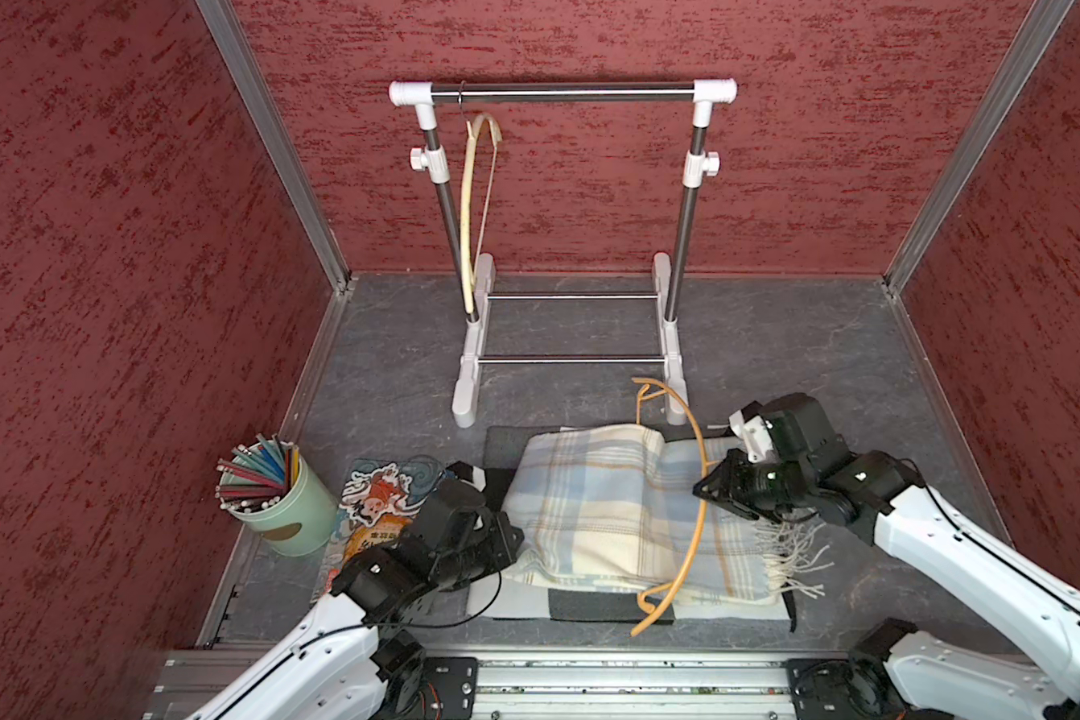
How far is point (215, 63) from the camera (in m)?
0.87
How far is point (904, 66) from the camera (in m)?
0.92
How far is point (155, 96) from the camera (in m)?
0.74
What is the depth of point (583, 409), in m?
1.03
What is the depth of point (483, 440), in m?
0.98
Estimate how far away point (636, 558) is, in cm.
78.2
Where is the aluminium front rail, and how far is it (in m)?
(525, 693), 0.768 m
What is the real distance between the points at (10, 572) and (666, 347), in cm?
88.9
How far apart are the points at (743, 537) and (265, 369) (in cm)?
83.8
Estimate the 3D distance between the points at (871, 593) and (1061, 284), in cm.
52.0
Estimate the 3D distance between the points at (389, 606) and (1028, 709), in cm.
56.6
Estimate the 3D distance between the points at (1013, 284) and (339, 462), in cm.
113.3
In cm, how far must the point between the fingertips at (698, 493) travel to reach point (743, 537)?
12.6
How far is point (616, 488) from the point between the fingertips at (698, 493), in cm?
13.2
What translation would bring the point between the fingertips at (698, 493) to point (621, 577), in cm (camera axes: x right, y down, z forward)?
-10.7, 10.2, -3.1
